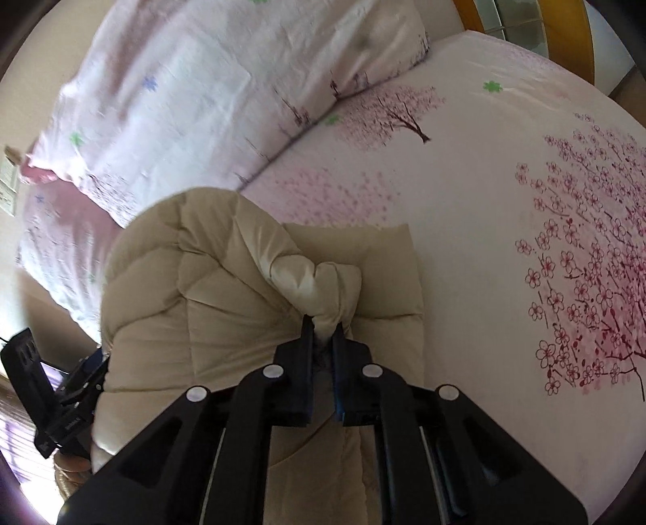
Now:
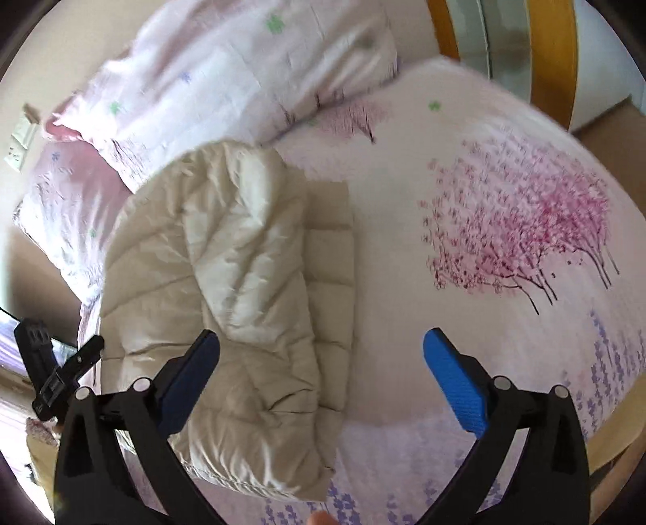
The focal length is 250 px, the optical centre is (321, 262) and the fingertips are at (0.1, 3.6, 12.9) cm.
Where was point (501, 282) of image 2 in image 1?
[619, 367]
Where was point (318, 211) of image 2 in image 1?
[375, 294]
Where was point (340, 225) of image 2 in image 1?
[408, 314]
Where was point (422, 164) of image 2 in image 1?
[506, 173]
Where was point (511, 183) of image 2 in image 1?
[618, 203]
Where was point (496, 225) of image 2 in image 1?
[615, 276]
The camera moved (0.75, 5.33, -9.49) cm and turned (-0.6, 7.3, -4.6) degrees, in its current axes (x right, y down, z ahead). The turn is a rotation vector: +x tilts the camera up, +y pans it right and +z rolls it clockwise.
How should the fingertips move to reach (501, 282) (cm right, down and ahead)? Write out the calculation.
Same point in image 1: (619, 367)
Lens distortion: too large to triangulate
Depth by eye: about 15.9 cm
Right of the camera: about 14.2 cm
Down from the camera: about 1.6 cm
From the fingertips = (right, down, depth) - fingertips = (14.2, 1.6, 15.9) - (0.1, 3.6, 12.9) = (14.1, -2.0, 3.0) cm
Between the fingers? no
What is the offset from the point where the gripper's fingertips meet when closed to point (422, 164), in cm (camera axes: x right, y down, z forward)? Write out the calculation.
Same point in image 1: (506, 173)
Lens distortion: too large to triangulate
Depth by eye: about 23.9 cm
Right of the camera: about 10.9 cm
Down from the camera: about -10.6 cm
From the fingertips = (right, down, depth) - fingertips = (10.9, -10.6, 23.9) - (0.1, 3.6, 12.9) = (10.8, -14.2, 11.0) cm
Between the fingers? no
